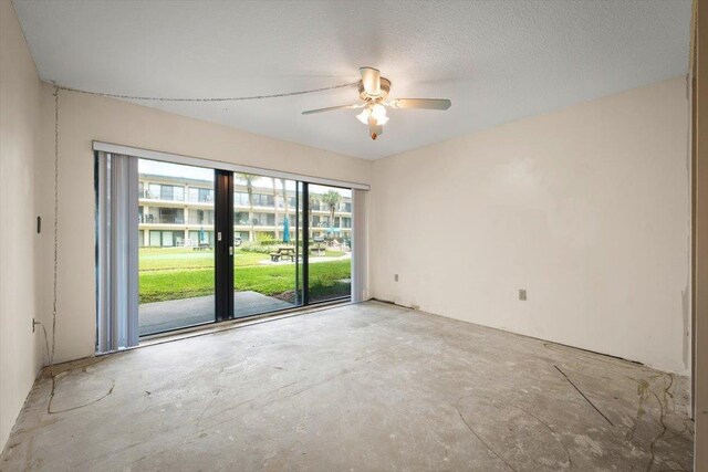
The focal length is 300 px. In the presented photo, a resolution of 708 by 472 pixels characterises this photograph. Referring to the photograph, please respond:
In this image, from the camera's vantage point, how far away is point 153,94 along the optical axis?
2.85 meters

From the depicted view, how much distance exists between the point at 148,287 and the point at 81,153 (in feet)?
14.6

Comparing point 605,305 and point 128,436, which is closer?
point 128,436

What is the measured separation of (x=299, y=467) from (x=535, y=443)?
1331 mm

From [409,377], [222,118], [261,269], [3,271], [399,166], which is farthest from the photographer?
[261,269]

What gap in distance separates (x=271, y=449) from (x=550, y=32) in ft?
10.3

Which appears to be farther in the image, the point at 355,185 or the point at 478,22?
the point at 355,185

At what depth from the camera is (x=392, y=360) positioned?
110 inches

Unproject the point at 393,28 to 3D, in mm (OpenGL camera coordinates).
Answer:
(260, 1375, -1955)

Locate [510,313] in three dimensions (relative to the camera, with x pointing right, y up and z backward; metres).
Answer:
(1.92, -0.95, -3.62)

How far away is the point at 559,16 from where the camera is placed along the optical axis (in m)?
1.85

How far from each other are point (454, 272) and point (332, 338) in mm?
1971

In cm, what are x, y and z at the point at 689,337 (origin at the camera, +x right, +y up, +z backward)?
(270, -82, -238)

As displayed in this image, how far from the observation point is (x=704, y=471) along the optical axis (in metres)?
1.01

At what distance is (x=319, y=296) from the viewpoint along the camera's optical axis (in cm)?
512

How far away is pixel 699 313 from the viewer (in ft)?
3.43

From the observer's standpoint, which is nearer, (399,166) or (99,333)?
(99,333)

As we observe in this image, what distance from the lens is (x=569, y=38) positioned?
2.04 metres

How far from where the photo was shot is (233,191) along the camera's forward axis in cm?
380

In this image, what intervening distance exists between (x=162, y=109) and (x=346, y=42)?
2.33m

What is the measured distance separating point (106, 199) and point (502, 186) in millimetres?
4358

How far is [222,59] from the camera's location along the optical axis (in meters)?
2.30

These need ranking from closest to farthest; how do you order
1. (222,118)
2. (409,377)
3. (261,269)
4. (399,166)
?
1. (409,377)
2. (222,118)
3. (399,166)
4. (261,269)
